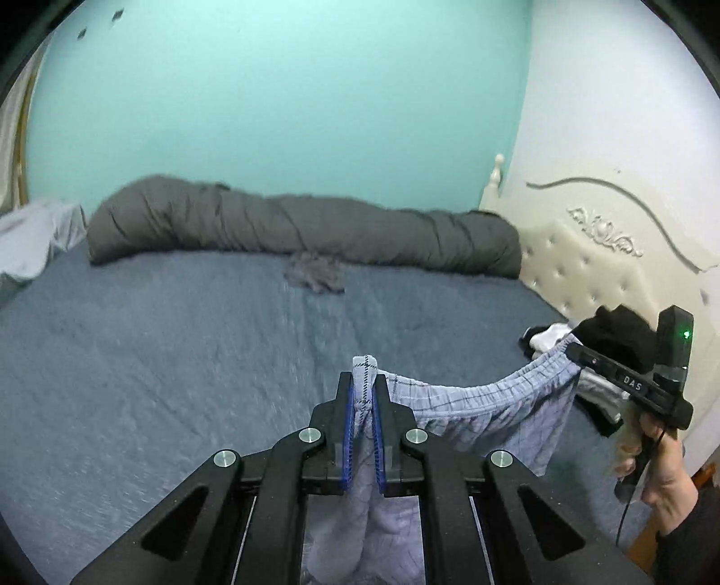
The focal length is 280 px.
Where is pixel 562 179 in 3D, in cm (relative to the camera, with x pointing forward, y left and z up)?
(80.9, -81.0, 51.0)

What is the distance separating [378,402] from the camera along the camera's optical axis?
10.4 cm

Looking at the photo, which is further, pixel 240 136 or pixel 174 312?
pixel 240 136

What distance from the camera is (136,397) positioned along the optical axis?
0.316 metres

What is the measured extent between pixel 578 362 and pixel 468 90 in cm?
132.4

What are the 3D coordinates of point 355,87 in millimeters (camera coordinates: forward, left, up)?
(877, 20, 892)

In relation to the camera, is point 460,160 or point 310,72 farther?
point 460,160

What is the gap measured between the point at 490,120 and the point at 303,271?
117.6cm

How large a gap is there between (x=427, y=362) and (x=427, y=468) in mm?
527

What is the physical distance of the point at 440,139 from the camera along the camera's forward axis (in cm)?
106.5

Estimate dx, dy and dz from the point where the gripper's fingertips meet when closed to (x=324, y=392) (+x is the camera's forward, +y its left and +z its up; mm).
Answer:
(316, 59, -106)

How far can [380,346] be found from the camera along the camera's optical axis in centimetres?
59.0

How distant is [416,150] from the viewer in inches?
42.47

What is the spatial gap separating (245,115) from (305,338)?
934mm

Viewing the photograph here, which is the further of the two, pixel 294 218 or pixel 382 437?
pixel 294 218

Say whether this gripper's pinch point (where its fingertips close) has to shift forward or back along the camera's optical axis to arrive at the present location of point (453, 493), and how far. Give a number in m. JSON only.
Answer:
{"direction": "back", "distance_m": 0.076}

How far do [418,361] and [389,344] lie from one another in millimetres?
73

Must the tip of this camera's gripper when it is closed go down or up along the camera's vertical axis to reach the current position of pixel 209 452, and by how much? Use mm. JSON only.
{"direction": "down", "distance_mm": 158}

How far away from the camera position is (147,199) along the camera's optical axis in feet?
2.062

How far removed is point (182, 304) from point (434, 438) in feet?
2.071

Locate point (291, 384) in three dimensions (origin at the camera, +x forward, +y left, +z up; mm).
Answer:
(442, 114, -129)

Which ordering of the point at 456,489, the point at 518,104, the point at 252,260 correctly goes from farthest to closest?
the point at 518,104, the point at 252,260, the point at 456,489

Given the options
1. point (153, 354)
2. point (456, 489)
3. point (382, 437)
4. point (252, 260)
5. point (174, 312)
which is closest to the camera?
point (456, 489)

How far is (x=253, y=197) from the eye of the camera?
0.883 metres

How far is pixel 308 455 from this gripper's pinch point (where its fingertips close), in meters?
0.061

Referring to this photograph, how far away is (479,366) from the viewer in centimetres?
59.1

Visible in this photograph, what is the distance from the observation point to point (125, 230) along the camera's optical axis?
0.589 m
